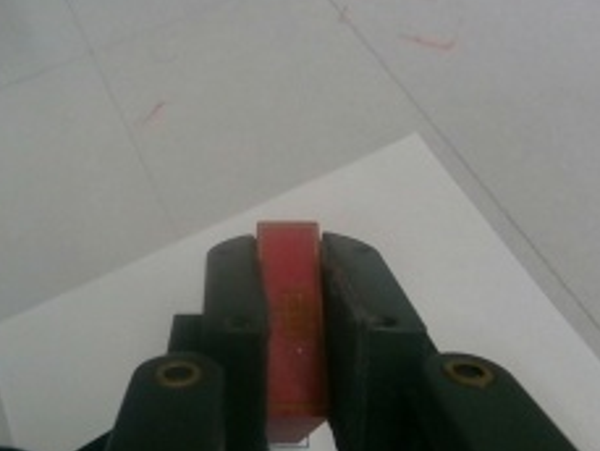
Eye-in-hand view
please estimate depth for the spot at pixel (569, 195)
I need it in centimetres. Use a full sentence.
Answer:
The distance between the lens and the spot at pixel (569, 195) is 18.1 cm.
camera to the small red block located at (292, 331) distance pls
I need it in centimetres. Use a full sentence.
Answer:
Relative to the camera, the small red block located at (292, 331) sits at a depth of 9.4 cm.
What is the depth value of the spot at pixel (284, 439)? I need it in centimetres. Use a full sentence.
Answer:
The spot at pixel (284, 439) appears at a camera distance of 9.6 cm.
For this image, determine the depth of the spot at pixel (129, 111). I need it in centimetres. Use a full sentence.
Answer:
The spot at pixel (129, 111) sits 19.8 cm from the camera.
